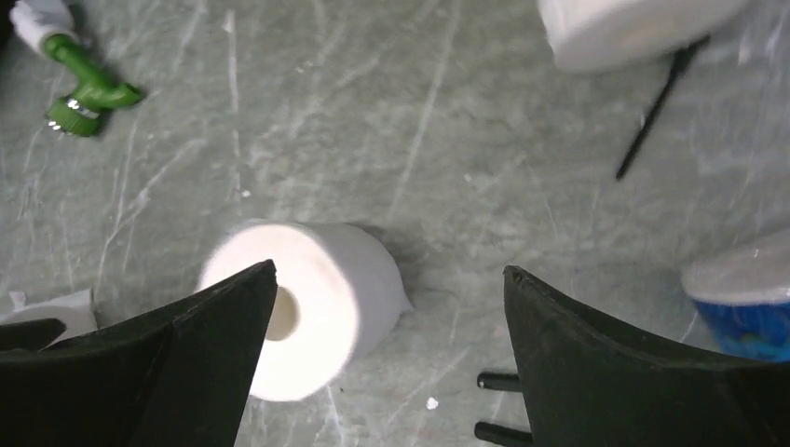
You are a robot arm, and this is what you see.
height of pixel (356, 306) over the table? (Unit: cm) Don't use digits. ten centimetres
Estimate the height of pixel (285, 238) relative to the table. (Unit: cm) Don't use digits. ten centimetres
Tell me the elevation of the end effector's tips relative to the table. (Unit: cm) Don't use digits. eighteen centimetres
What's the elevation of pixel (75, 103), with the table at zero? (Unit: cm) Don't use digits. three centimetres
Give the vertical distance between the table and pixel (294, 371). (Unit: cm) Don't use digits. ten centimetres
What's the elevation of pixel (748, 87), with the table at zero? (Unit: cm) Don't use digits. zero centimetres
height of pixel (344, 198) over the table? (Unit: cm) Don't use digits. zero centimetres
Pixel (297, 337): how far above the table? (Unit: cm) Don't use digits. ten centimetres
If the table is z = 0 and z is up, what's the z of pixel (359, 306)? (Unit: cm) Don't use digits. ten centimetres
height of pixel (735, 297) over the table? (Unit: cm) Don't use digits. eight centimetres
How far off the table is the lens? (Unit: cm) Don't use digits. thirty-two centimetres
